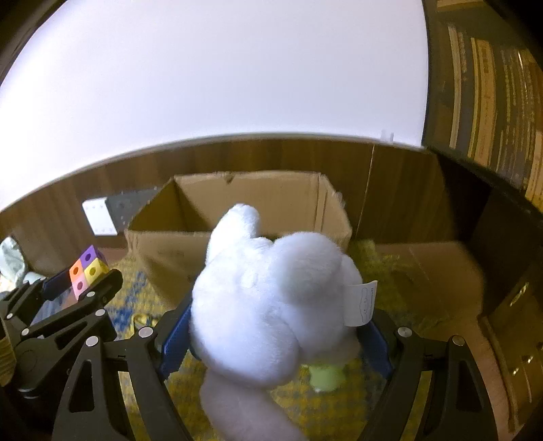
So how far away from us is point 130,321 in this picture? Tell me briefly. 24.8 cm, roughly.
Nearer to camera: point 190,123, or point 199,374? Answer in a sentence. The closer one is point 199,374.
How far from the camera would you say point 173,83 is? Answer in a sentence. It's about 25.3 cm away.
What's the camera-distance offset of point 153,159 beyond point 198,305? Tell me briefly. 20.3 cm, approximately.
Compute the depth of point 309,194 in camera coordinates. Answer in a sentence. It's 30.7 cm away.
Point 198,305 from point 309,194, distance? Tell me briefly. Best guess: 25.3 cm.
